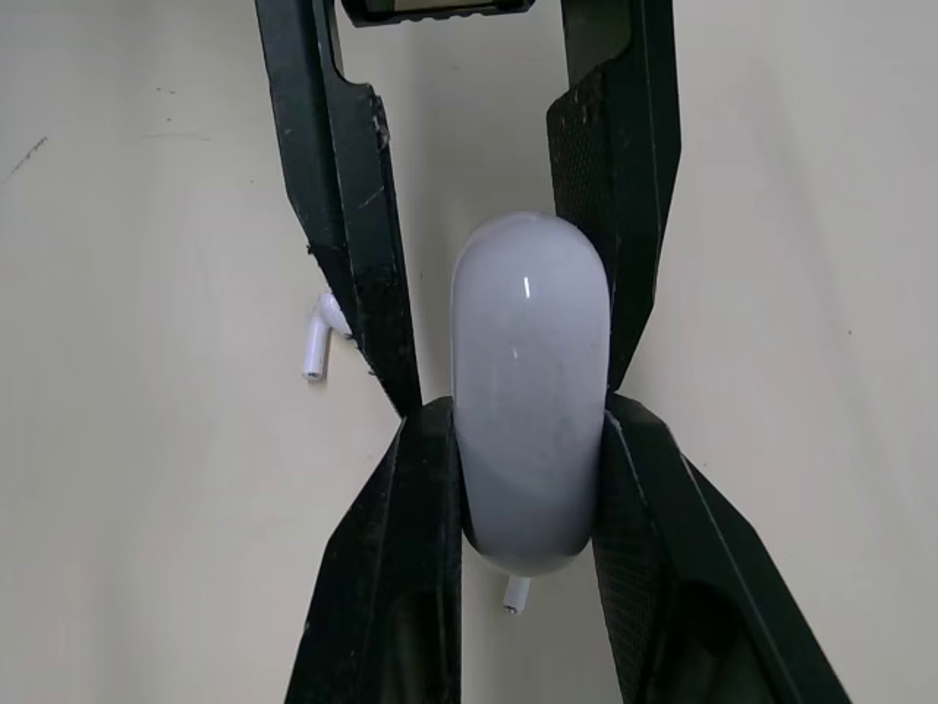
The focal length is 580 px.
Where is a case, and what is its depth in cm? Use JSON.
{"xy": [531, 389], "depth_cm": 7.2}
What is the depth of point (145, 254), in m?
0.171
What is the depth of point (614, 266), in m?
0.089
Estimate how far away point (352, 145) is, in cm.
7.9
